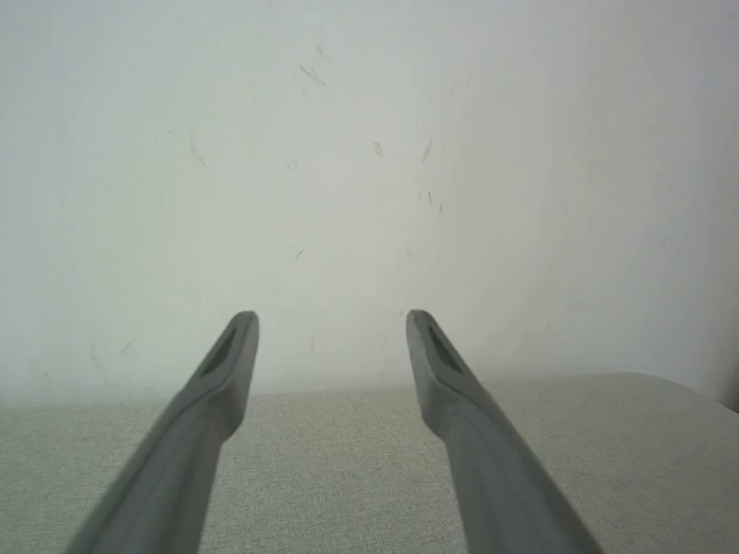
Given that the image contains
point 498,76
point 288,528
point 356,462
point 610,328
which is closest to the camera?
point 288,528

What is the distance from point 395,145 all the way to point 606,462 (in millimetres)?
391

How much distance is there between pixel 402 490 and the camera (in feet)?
0.898

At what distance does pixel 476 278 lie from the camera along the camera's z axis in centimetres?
56.2

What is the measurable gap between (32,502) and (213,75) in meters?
0.389

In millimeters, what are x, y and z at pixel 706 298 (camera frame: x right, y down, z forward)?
(669, 42, 762)

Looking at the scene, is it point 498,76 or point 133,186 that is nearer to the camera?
point 133,186

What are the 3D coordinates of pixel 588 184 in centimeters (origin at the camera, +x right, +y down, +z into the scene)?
(31.9, -13.5, 56.9)

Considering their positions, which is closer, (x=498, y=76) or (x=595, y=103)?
(x=498, y=76)

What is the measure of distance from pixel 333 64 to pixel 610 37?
37.2 centimetres

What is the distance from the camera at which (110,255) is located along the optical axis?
39.9 cm

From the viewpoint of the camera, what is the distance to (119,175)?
1.236 ft

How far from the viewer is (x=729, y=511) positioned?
0.978 feet

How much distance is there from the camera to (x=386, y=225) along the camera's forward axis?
0.489m

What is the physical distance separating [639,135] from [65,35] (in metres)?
0.716

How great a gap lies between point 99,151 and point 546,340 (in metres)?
0.682

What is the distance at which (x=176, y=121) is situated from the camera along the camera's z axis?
1.239 feet

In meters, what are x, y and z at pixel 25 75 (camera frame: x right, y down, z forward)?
(-0.318, -0.189, 0.325)

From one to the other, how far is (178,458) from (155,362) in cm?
46.8

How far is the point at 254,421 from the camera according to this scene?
33.6 cm

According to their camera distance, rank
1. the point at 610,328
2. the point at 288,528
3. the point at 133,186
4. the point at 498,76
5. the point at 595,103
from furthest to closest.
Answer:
the point at 610,328 → the point at 595,103 → the point at 498,76 → the point at 133,186 → the point at 288,528

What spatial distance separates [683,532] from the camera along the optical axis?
0.269 meters

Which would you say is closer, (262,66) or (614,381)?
(262,66)
